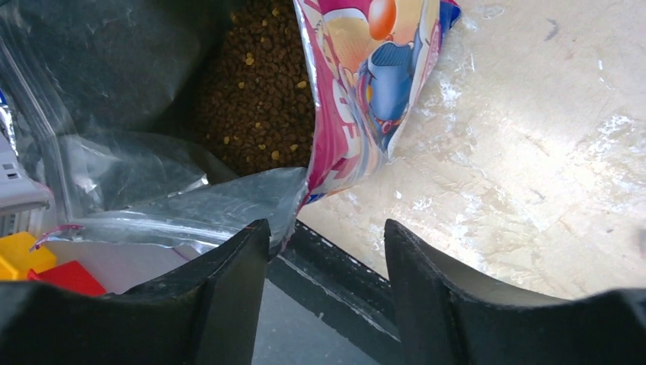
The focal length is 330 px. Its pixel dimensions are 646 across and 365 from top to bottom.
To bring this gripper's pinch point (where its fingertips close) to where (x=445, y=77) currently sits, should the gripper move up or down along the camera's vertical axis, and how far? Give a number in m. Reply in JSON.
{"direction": "up", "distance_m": 0.148}

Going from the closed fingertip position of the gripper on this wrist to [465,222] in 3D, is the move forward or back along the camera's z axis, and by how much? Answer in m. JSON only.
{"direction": "forward", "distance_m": 0.240}

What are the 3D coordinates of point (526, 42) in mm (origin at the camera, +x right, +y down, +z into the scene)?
(200, -147, 331)

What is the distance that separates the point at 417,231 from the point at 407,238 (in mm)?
309

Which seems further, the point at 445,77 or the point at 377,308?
the point at 377,308

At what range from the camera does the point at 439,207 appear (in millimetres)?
395

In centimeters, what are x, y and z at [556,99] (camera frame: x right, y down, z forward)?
(23.0, -8.9, 33.1)

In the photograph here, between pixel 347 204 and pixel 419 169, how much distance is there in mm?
104

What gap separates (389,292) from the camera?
0.437 m

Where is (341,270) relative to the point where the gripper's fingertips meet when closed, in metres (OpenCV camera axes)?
(0.019, 0.089, 0.311)

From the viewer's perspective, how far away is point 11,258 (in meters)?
0.660

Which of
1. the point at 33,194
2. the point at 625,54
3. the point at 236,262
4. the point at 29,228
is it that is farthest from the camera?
the point at 29,228

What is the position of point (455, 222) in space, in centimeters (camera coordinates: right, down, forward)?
(15.0, 4.2, 39.2)

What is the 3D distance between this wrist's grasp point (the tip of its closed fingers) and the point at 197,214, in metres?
0.073

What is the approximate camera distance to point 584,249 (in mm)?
348

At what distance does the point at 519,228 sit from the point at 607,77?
169mm

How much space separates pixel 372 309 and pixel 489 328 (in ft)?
1.394

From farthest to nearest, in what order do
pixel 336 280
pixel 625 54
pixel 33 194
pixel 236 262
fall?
pixel 336 280 → pixel 33 194 → pixel 625 54 → pixel 236 262

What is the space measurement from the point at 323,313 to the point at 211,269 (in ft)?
1.392

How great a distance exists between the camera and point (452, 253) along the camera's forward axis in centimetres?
40.1

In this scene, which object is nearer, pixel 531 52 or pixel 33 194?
pixel 531 52

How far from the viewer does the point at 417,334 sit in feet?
0.310

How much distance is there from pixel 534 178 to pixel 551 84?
0.097 metres

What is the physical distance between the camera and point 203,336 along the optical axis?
0.072m

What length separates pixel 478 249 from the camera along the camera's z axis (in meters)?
0.389

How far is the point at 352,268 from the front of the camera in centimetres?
45.3

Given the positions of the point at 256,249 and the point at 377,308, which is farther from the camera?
the point at 377,308
